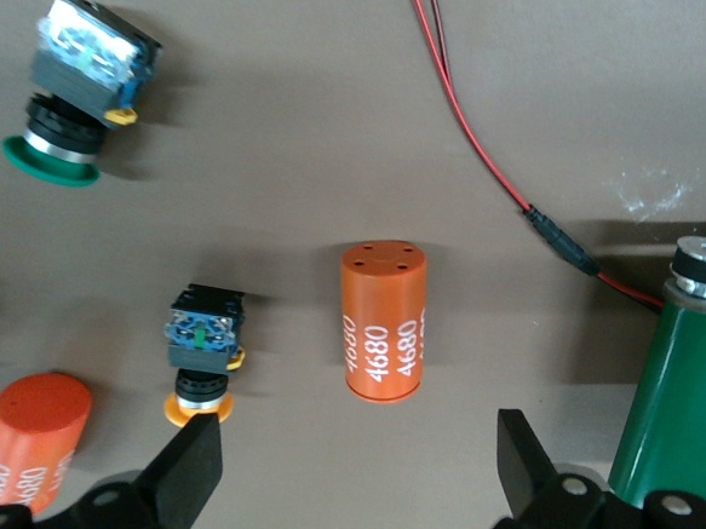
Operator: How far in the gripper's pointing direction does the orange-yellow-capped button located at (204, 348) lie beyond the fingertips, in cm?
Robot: 9.3
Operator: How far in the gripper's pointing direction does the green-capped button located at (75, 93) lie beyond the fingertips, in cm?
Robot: 5.0
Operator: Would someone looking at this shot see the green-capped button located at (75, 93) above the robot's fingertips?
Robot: yes
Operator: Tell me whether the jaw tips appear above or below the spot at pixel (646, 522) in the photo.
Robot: above
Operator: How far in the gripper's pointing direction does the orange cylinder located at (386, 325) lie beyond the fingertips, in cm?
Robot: 7.5
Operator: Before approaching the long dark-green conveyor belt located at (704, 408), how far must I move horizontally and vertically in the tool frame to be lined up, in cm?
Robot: right 17.0, down 2.8
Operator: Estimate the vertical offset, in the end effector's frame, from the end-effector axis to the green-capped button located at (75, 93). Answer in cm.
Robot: up 12.4
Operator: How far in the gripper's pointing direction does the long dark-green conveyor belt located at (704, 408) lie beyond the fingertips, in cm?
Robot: 7.1
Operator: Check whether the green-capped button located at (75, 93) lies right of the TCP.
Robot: no
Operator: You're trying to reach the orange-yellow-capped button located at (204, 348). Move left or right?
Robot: left
